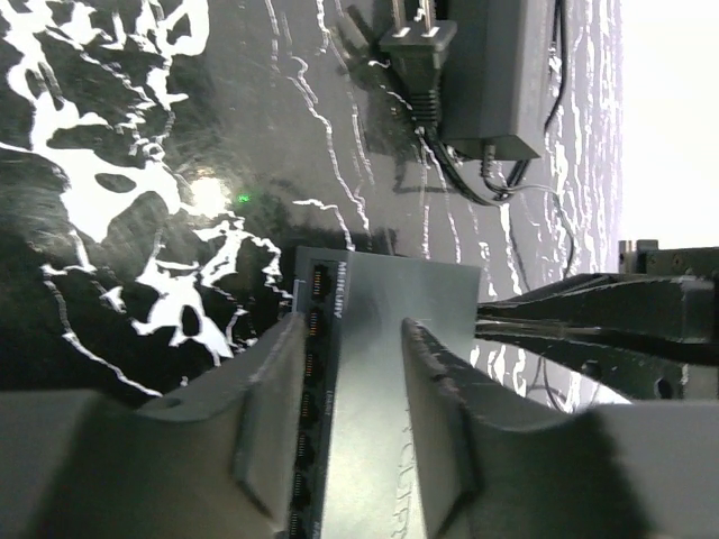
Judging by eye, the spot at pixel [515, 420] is 6.7 cm from the camera.
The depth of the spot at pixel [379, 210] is 19.0 cm.
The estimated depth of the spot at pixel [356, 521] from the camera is 16.1 cm.
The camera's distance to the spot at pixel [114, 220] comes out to 10.9 cm.
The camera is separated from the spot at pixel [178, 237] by 12.2 cm.
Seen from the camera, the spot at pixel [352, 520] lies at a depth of 15.9 cm.
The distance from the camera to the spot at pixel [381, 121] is 18.5 cm.
